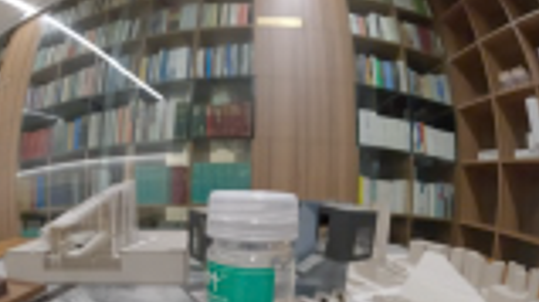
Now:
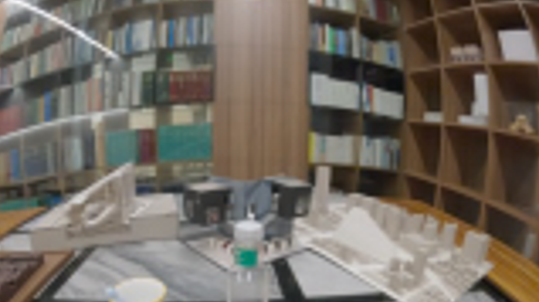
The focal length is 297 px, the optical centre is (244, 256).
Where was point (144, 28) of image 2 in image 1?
[179, 56]
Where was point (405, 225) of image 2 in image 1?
[484, 276]
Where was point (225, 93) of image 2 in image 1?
[266, 129]
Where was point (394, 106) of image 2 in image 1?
[446, 147]
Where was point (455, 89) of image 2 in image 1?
[507, 121]
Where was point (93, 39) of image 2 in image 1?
[126, 65]
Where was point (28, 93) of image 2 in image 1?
[59, 117]
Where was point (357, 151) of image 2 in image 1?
[410, 197]
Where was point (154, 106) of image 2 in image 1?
[189, 141]
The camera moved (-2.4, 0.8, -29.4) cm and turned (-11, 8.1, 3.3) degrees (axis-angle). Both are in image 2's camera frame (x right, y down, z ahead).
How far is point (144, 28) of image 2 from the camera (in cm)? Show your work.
Same point in image 1: (179, 56)
Lens distortion: too large to triangulate
Depth ≈ 175.5 cm
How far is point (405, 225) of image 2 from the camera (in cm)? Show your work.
Same point in image 1: (484, 276)
Lens distortion: too large to triangulate
Depth ≈ 100.6 cm
